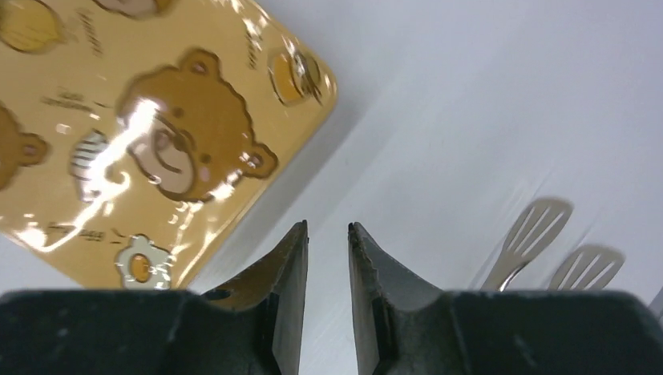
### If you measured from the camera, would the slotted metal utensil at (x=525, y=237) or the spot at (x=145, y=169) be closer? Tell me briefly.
The spot at (x=145, y=169).

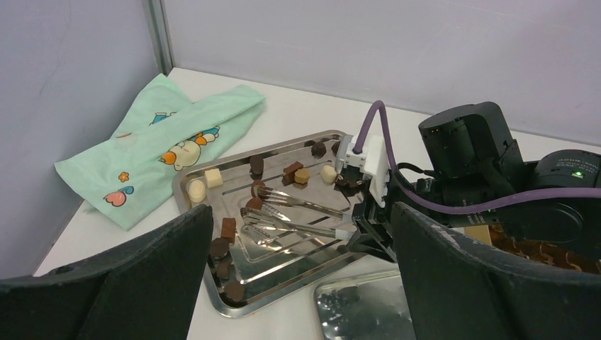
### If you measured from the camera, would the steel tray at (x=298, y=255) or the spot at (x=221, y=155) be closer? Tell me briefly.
The steel tray at (x=298, y=255).

